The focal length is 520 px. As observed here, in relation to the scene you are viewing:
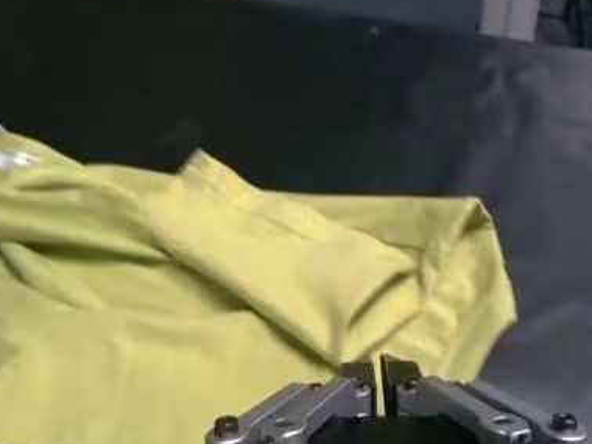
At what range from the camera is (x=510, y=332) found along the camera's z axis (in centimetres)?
25.7

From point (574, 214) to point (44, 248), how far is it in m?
0.330

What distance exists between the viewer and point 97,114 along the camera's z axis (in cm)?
45.6

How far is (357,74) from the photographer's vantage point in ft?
1.508

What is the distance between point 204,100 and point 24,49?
237 mm

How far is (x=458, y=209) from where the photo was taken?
11.92 inches

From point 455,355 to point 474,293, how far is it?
4.0 centimetres

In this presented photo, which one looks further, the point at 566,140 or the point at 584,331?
the point at 566,140

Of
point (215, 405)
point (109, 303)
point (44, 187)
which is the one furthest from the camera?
point (44, 187)

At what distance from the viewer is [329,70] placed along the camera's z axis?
18.45 inches

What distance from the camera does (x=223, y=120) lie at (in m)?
0.430

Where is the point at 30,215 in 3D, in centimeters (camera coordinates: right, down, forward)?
(-15.9, -0.3, 32.9)

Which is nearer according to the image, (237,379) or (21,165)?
(237,379)

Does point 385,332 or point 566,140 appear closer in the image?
point 385,332

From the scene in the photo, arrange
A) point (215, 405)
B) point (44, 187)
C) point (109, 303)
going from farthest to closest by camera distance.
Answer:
point (44, 187)
point (109, 303)
point (215, 405)

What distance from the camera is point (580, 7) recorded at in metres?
2.045

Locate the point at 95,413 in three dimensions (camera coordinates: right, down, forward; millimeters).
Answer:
(-93, 90, 248)

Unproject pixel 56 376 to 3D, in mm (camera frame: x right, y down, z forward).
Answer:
(-117, 76, 263)

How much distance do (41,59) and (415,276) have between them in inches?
17.67

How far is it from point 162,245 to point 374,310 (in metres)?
0.131

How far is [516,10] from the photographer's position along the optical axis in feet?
3.384

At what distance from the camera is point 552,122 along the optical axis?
0.380 metres

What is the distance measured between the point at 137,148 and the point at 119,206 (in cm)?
9.6
